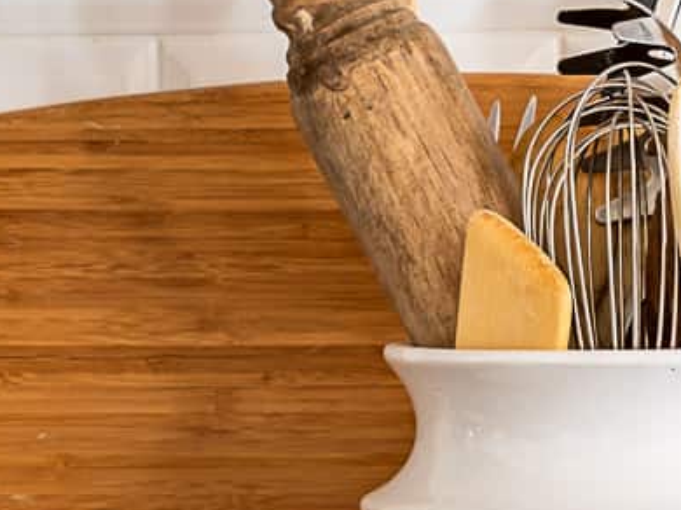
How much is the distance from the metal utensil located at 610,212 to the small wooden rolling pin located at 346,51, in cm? 10.0 centimeters
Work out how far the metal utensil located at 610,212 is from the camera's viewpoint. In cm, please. 99.9 centimeters
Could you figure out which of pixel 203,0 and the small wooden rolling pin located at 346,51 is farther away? Pixel 203,0
